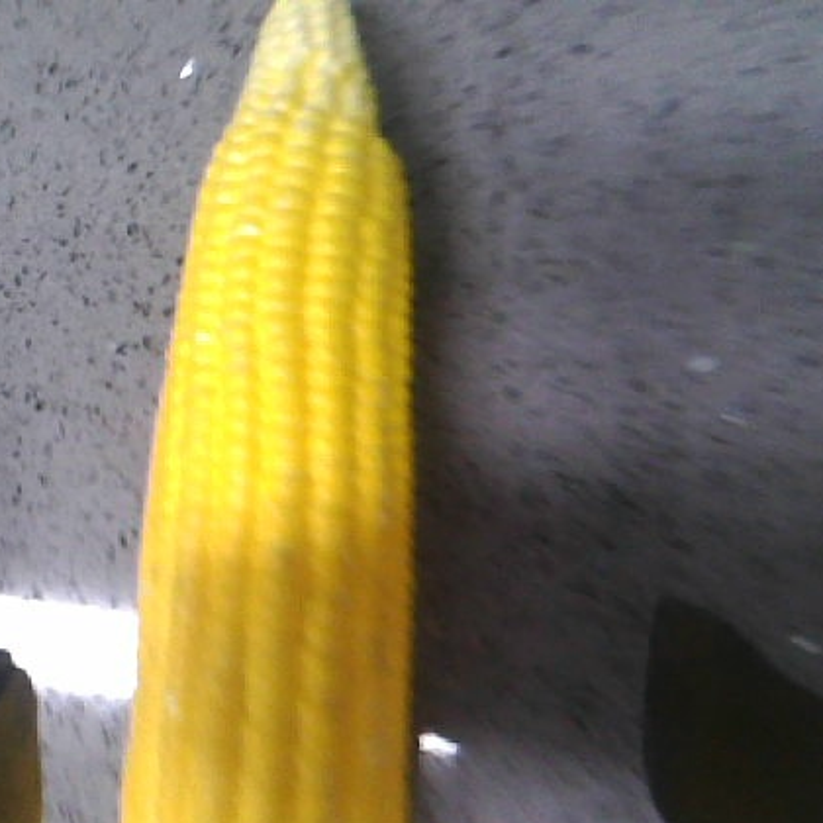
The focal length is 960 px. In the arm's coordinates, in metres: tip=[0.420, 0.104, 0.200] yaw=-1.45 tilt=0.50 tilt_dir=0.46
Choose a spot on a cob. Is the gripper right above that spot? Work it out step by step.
Cob: pixel (267, 763)
Going straight down, the gripper lands at: (402, 666)
Gap right in the picture ≈ -0.020 m
Gap up in the picture ≈ -0.014 m
Picture right, in the arm's axes = (cos(yaw), sin(yaw)) = (cos(-1.45), sin(-1.45)) = (0.121, -0.993)
Picture up, in the arm's axes = (-sin(yaw), cos(yaw)) = (0.993, 0.121)
Move = gap right × picture right + gap up × picture up = -0.020 × (0.121, -0.993) + (-0.014) × (0.993, 0.121) = (-0.016, 0.018) m
Goal = tip + move = (0.420, 0.104) + (-0.016, 0.018) = (0.404, 0.122) m
Distance to move = √((-0.016)² + 0.018²) = 0.024 m
Lined up (within 0.02 m)? 0.024 ≥ 0.02, so no
